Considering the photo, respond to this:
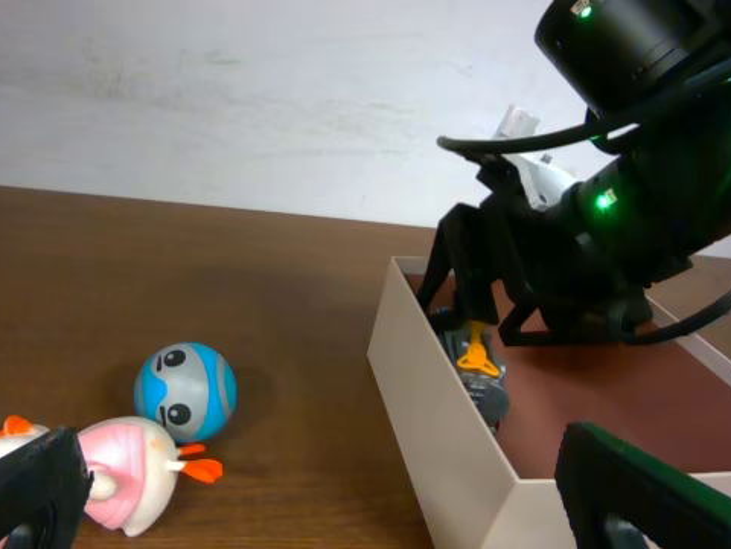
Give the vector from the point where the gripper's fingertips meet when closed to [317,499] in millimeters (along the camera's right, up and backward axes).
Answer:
(-19, -95, -187)

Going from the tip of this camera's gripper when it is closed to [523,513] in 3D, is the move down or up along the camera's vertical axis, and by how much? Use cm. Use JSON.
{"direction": "down", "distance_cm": 7.0}

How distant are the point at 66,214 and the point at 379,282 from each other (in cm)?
34.7

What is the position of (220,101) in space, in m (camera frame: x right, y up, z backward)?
(-0.164, 0.194, -0.544)

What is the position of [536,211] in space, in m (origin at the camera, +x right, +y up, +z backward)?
(0.093, 0.034, -0.276)

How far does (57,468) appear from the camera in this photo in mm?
81

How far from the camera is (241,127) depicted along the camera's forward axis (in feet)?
1.846

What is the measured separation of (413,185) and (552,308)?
39.2cm

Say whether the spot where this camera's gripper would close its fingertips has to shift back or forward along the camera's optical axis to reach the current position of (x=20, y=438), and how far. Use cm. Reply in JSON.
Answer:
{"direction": "forward", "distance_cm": 11.7}

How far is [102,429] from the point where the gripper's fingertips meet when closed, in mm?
182

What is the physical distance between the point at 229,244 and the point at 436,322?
29.3 cm

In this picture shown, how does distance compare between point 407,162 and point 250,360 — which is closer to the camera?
point 250,360

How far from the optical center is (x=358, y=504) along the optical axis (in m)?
0.285

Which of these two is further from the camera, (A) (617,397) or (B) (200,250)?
(B) (200,250)

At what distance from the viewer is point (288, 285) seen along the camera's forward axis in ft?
1.561

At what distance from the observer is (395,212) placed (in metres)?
0.653

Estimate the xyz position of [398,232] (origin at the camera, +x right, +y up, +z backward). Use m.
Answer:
(0.041, 0.053, -0.637)

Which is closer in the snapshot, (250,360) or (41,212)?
(250,360)

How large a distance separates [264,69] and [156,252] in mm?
232

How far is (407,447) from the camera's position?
318 millimetres

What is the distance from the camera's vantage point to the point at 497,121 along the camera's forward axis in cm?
61.6

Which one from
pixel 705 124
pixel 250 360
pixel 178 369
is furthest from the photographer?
pixel 250 360

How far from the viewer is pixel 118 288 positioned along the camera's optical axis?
1.365 feet

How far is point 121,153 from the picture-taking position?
55.2cm

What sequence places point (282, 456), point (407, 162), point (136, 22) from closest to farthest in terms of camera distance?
point (282, 456) < point (136, 22) < point (407, 162)

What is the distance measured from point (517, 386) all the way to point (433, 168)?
318mm

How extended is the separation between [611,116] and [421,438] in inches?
7.85
